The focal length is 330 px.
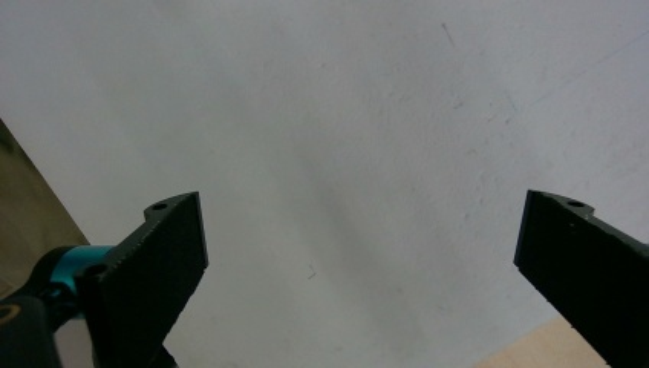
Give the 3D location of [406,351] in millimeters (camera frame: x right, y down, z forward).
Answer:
(52, 104, 207)

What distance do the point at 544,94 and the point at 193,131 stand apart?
20.3cm

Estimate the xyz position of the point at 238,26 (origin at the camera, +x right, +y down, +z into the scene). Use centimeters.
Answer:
(-4.7, -8.7, 18.3)

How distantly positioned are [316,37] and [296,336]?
177 millimetres

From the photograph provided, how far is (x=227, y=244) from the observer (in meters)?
0.196

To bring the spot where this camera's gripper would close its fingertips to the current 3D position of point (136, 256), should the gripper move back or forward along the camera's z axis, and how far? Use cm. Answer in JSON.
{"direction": "back", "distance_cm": 4.5}

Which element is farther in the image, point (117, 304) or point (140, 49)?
point (140, 49)

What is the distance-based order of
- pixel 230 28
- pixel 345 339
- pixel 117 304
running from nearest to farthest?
pixel 117 304
pixel 230 28
pixel 345 339

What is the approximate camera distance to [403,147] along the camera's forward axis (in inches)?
7.57

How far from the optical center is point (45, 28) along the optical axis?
7.14 inches

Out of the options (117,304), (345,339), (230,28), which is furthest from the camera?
(345,339)

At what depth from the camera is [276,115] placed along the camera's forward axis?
0.619 feet

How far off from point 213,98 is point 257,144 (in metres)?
0.036

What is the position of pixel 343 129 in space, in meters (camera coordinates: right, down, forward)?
(0.012, -0.032, 0.190)

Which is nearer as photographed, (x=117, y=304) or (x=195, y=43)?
(x=117, y=304)

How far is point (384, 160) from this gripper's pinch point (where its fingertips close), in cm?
8.8

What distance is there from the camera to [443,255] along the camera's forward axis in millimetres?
200

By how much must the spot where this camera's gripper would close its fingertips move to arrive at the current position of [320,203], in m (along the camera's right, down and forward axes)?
(-0.010, 0.002, 0.082)

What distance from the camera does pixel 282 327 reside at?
0.203m

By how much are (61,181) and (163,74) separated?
0.282ft

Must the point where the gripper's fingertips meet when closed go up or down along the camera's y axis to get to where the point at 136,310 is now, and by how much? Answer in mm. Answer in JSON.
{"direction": "down", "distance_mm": 17}

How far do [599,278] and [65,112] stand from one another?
0.243 m

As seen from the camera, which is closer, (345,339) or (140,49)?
(140,49)

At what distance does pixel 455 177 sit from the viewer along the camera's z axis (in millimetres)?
195

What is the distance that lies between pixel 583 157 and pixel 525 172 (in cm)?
3.6

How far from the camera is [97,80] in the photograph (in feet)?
0.606

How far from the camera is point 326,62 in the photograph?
186 mm
